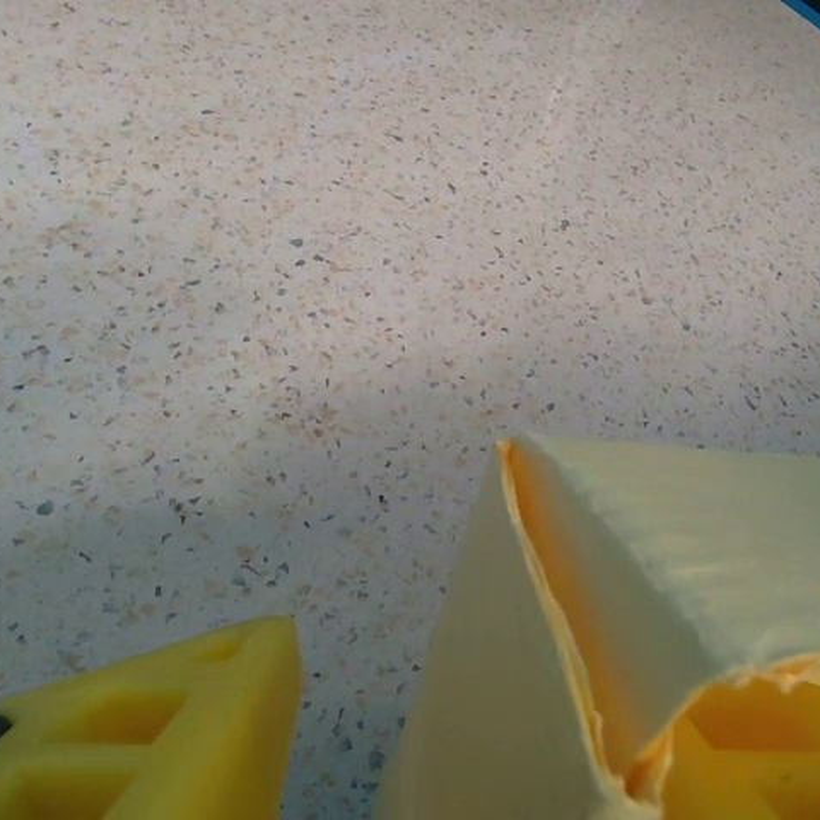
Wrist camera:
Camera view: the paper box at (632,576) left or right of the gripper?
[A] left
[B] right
B
